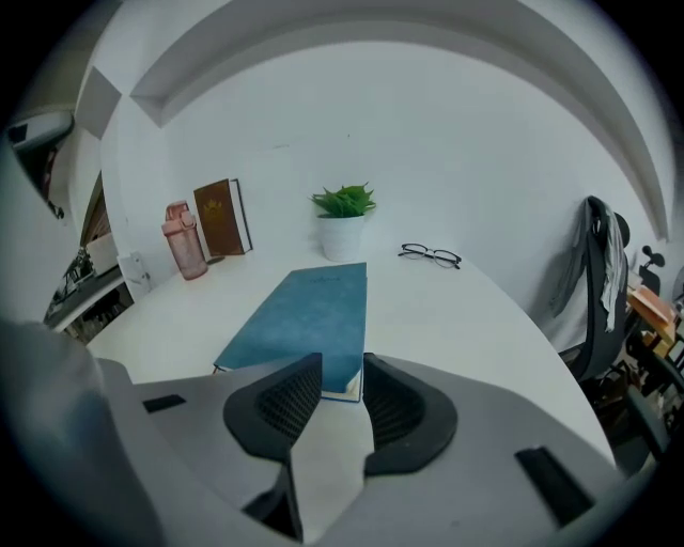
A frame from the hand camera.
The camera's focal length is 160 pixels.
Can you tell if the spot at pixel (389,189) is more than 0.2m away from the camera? yes
